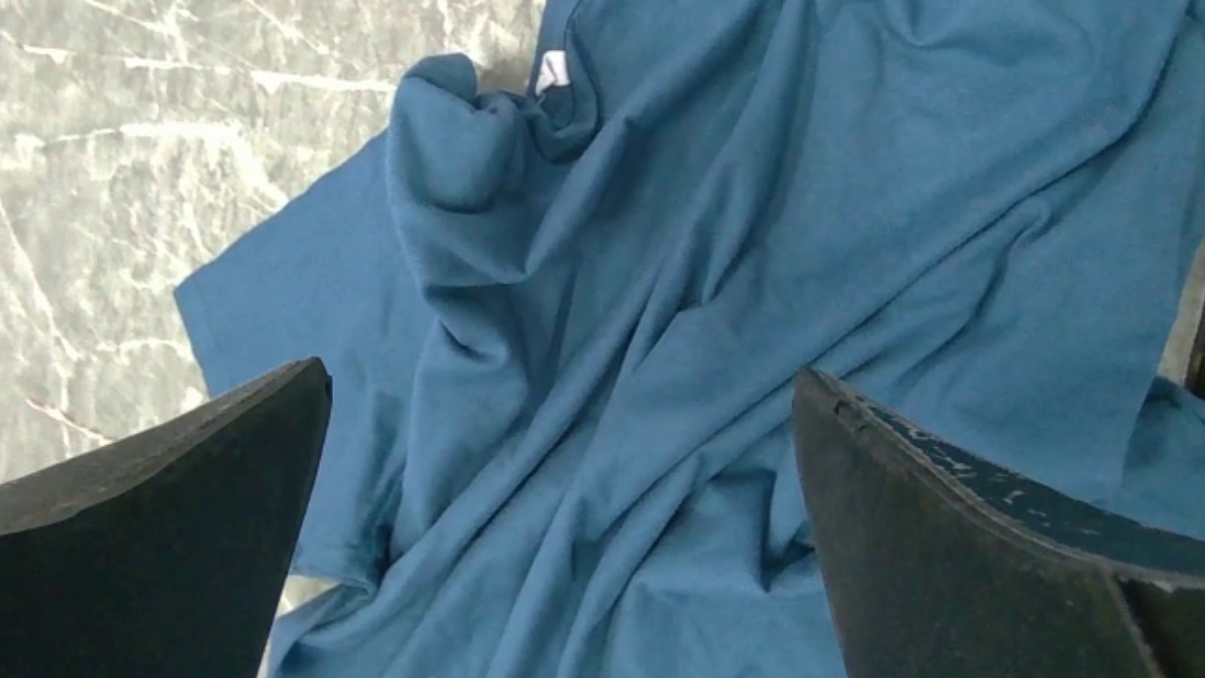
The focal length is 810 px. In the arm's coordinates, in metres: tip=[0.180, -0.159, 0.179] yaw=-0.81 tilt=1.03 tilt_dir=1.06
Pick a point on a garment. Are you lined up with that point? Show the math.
Garment: pixel (869, 144)
Going straight down, the gripper lands at: (758, 369)
Offset right in the picture ≈ 0.036 m
Offset up in the picture ≈ 0.079 m
Picture right, in the arm's axes = (cos(yaw), sin(yaw)) = (cos(-0.81), sin(-0.81)) = (0.689, -0.724)
Picture up, in the arm's axes = (-sin(yaw), cos(yaw)) = (0.724, 0.689)
Move = offset right × picture right + offset up × picture up = 0.036 × (0.689, -0.724) + 0.079 × (0.724, 0.689) = (0.082, 0.028) m
New position = tip + move = (0.180, -0.159) + (0.082, 0.028) = (0.262, -0.131) m
Length of the move = √(0.082² + 0.028²) = 0.087 m
Lined up (within 0.02 m)? 0.087 ≥ 0.02, so no
